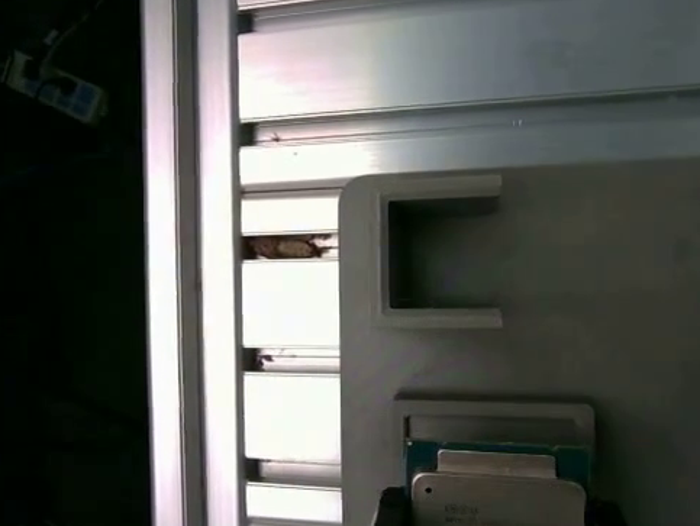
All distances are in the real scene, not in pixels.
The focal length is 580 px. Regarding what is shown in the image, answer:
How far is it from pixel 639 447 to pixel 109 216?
100.4 cm

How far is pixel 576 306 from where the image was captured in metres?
0.176

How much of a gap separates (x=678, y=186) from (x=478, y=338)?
71 mm

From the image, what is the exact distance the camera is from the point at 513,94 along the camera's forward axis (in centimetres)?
18.7

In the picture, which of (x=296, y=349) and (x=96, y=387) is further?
(x=96, y=387)

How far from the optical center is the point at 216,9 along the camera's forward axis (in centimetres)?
20.3

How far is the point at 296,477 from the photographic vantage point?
19.5cm

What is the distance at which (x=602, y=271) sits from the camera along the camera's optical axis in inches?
6.90

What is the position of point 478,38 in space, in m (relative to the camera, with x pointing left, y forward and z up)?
(-0.040, 0.189, 0.070)

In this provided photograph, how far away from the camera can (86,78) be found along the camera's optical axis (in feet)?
3.391

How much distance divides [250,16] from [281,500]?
0.170 meters

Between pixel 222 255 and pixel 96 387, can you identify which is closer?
pixel 222 255

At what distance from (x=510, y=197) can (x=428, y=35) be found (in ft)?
0.194

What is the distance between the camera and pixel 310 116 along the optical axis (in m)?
0.197

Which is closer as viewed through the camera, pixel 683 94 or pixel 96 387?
pixel 683 94

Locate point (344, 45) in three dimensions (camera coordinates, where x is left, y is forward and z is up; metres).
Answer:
(0.002, 0.196, 0.072)

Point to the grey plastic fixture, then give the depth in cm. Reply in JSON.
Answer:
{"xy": [654, 263], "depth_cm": 17.3}

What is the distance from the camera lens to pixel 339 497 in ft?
0.627
